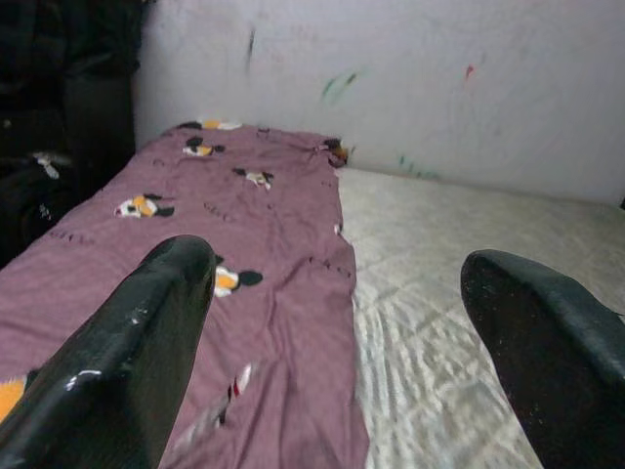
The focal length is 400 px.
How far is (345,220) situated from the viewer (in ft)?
3.319

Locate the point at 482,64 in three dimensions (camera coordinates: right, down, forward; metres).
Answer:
(0.524, -0.532, 1.247)

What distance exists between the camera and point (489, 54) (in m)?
1.233

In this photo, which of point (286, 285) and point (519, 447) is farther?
point (286, 285)

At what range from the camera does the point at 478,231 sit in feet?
3.540

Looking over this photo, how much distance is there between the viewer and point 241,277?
71.2 cm

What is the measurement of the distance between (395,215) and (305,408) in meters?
0.724

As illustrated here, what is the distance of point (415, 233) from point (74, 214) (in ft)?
2.549

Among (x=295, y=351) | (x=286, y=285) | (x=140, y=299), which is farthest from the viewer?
(x=286, y=285)

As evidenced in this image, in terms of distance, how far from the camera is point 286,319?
2.033 ft

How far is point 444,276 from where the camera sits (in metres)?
0.850

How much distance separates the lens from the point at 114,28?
97.2cm

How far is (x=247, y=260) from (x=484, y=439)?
0.475 meters

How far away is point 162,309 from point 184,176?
1.016 m

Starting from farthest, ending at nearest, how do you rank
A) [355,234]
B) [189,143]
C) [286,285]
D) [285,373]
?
[189,143]
[355,234]
[286,285]
[285,373]

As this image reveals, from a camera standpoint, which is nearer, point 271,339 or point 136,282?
point 136,282

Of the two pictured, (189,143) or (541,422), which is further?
(189,143)

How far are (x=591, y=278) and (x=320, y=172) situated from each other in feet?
2.476

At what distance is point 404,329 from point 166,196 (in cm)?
61.0

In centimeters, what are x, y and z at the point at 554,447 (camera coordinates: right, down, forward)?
(4.1, 3.6, 6.8)

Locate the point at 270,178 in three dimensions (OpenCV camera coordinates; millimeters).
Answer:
(-128, -154, 1102)

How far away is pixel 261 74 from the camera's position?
4.140 feet

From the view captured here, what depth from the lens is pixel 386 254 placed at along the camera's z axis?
89.2 cm
